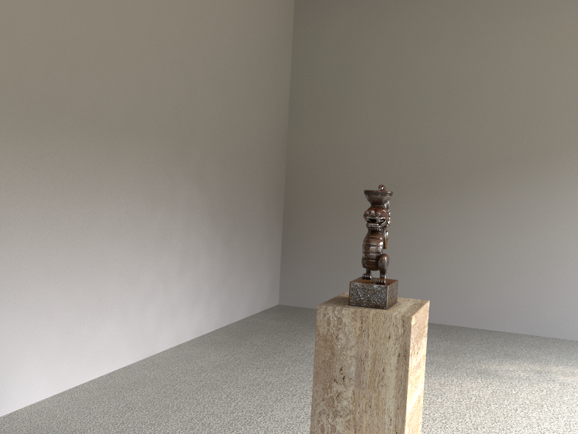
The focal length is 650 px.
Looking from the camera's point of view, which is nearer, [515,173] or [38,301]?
[38,301]

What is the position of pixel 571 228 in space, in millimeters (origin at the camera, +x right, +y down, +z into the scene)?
(2152, 89, 4937)

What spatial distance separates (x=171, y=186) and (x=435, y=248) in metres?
2.38

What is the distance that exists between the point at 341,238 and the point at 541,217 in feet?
5.29

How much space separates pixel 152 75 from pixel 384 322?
2.37 m

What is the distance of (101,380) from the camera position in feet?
11.0

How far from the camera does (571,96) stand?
491 centimetres

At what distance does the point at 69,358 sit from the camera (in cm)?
318

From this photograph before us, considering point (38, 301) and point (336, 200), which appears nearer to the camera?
point (38, 301)

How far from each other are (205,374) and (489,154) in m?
2.92

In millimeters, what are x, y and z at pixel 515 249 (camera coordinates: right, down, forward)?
(1779, 258, 5082)

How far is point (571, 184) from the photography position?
4927mm

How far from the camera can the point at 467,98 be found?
519 centimetres

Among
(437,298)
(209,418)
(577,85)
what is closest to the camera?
(209,418)

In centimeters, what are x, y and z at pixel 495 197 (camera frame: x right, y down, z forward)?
(164, -15, 513)

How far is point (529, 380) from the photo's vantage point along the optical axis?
3.77 m

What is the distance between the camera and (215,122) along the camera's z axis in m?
4.45

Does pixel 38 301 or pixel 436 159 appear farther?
pixel 436 159

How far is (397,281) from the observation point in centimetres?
208

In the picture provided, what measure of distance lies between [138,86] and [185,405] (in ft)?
5.66

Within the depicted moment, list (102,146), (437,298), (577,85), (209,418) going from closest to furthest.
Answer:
(209,418), (102,146), (577,85), (437,298)

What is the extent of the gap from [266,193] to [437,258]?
59.1 inches

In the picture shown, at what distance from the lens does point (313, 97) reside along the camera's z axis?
564 centimetres
